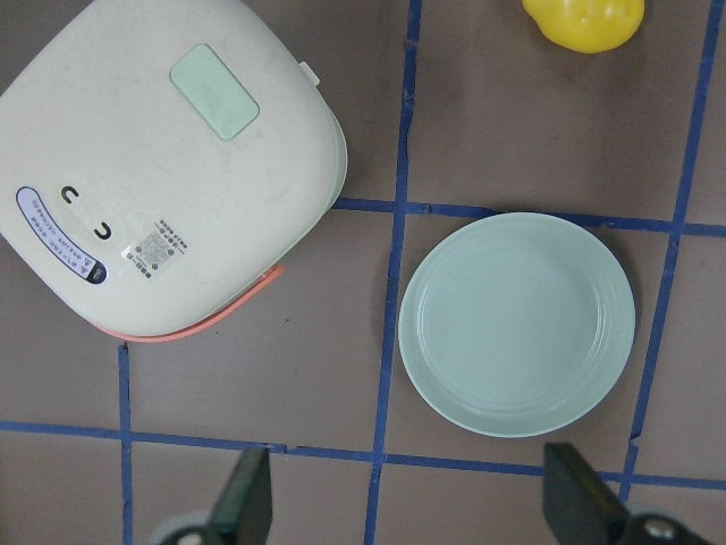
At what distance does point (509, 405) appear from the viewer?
0.483 meters

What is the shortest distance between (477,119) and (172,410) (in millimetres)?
388

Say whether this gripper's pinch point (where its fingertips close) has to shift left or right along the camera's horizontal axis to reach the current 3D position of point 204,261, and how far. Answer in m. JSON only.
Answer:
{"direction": "left", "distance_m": 0.100}

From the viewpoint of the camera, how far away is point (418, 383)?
0.472m

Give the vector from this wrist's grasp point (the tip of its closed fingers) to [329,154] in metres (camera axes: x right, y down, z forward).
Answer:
(-0.033, -0.122, 0.127)

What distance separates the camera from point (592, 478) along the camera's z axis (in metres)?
0.128

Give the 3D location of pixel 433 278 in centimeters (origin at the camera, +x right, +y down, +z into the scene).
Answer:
(5.5, 0.8, 45.3)

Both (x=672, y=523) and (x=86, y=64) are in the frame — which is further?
(x=86, y=64)

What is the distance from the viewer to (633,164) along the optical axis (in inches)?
17.37

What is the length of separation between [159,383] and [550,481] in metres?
0.437

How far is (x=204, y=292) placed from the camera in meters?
0.293

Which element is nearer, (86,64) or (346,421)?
(86,64)

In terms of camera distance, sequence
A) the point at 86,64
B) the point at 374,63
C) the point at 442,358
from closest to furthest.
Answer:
the point at 86,64 < the point at 374,63 < the point at 442,358

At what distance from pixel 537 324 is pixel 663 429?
163mm

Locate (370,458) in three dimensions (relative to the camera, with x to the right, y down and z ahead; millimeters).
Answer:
(0, 183, 507)

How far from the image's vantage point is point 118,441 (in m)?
0.514

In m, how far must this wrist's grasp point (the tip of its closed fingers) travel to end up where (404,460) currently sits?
0.369

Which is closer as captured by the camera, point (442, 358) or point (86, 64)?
point (86, 64)

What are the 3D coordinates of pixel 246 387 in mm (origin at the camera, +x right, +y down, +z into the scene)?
(-117, 113, 498)

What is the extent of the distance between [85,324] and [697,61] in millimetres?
579

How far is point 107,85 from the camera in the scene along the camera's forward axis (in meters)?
0.264

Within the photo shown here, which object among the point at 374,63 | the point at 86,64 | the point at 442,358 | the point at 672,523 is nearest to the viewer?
the point at 672,523

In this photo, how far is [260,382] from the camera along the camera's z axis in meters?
0.496

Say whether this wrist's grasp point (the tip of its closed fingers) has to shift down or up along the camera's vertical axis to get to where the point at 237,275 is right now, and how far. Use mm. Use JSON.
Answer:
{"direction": "up", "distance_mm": 57}

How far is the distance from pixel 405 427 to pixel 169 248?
1.007 ft

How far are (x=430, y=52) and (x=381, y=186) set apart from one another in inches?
4.55

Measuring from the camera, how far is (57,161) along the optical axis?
27.2cm
